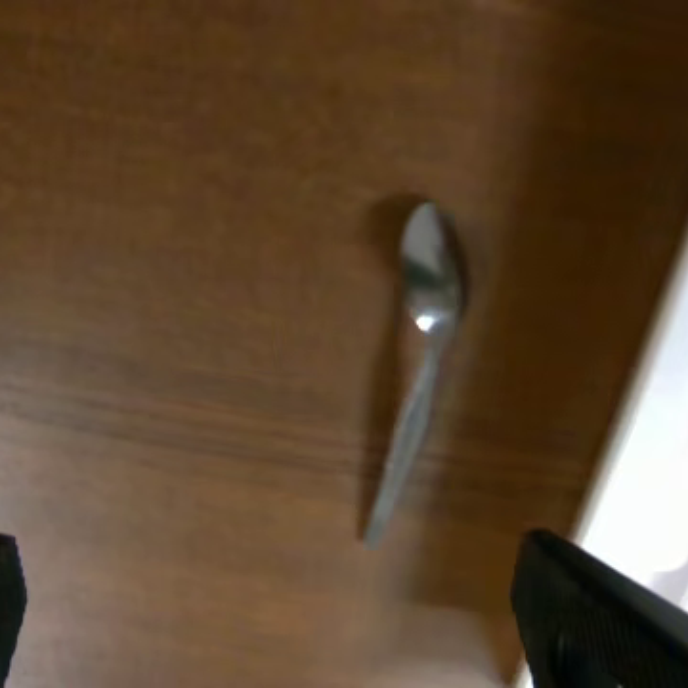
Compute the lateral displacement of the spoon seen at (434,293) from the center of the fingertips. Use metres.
0.056 m to the right.

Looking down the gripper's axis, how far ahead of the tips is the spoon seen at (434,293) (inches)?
About 5.1 in.

